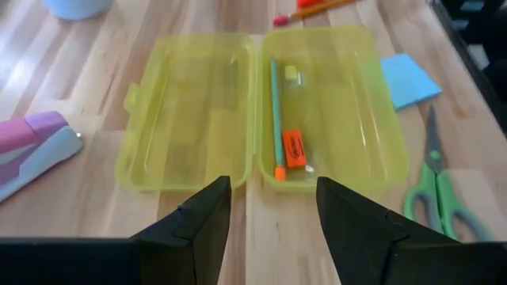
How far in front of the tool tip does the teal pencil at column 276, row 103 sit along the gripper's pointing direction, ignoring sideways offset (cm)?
21.6
